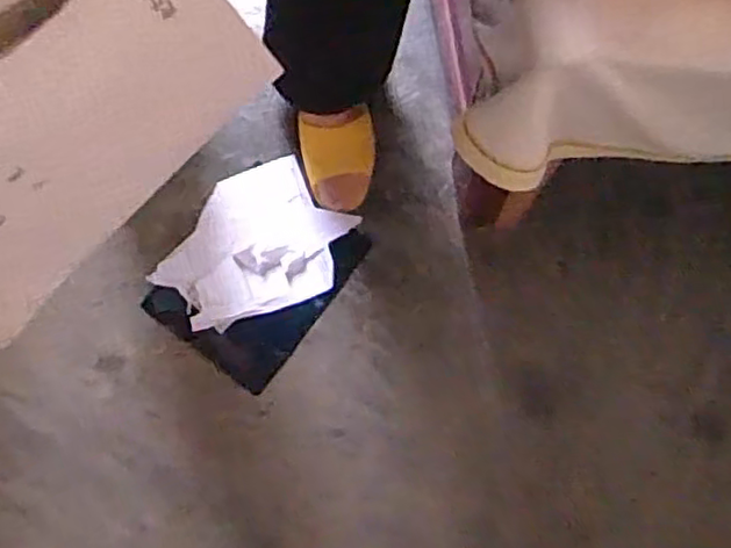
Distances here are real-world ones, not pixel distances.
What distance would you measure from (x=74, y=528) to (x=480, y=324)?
1.817ft

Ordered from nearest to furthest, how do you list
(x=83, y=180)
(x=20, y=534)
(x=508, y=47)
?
(x=83, y=180)
(x=508, y=47)
(x=20, y=534)

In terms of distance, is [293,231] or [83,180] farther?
[293,231]

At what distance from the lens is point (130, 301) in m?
0.955

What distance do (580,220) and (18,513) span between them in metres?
0.788

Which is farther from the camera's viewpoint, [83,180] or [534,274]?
[534,274]

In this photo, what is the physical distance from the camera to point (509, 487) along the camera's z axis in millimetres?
914

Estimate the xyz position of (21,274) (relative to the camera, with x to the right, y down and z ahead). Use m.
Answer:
(-0.199, 0.000, 0.434)

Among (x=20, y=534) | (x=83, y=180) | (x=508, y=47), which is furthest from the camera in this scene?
(x=20, y=534)

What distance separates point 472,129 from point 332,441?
466mm

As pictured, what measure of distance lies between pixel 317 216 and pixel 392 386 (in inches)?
9.26

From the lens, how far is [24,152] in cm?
35.0

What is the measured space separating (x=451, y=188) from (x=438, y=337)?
194mm

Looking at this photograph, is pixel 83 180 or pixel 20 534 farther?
pixel 20 534

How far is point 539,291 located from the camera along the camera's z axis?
969mm

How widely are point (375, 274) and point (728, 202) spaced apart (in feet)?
1.510

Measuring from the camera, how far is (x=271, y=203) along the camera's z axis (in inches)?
38.15

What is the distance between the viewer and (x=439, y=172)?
3.218ft

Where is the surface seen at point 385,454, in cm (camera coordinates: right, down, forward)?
(2.4, 21.9, 91.3)

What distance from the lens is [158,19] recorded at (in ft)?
1.152

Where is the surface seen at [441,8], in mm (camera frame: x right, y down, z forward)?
(97, -341, 965)

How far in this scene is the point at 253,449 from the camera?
0.922m

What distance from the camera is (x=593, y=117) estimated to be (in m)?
0.592
